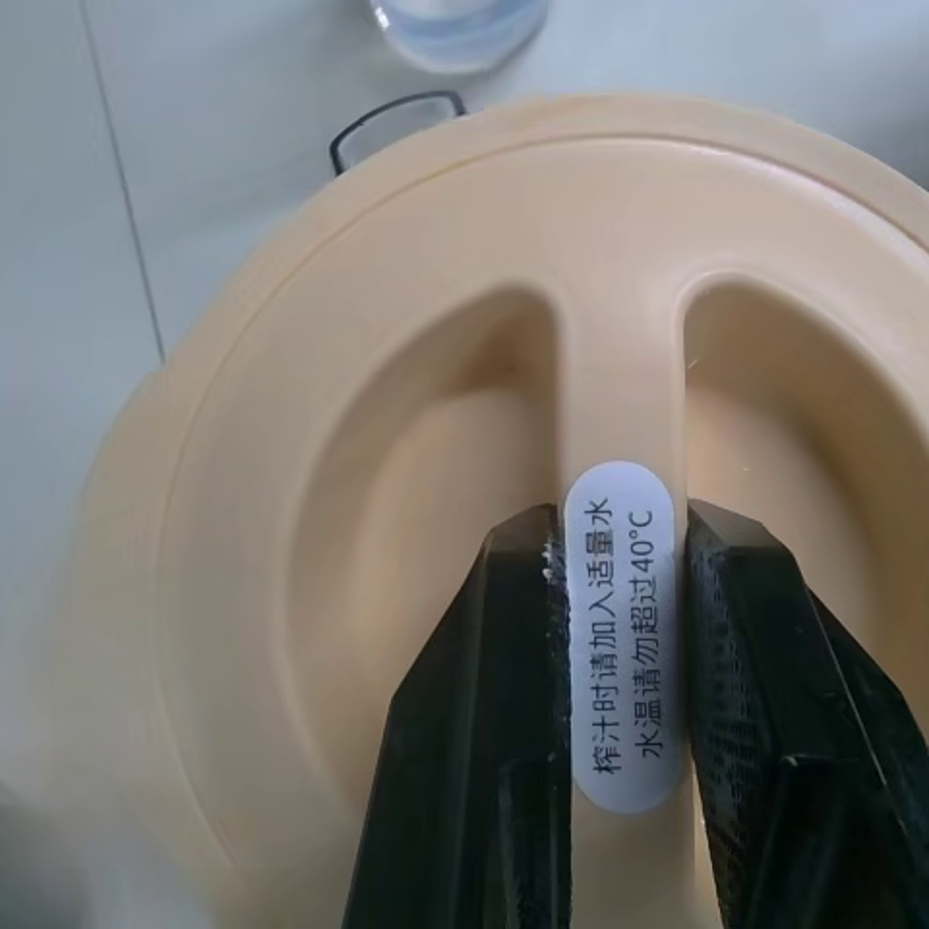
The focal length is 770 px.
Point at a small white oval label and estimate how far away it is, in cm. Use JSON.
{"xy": [616, 511], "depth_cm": 9.1}
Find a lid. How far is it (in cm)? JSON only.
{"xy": [693, 291], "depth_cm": 10.1}
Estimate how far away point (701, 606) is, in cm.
8.2
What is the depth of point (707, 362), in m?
0.11
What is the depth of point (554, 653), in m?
0.07
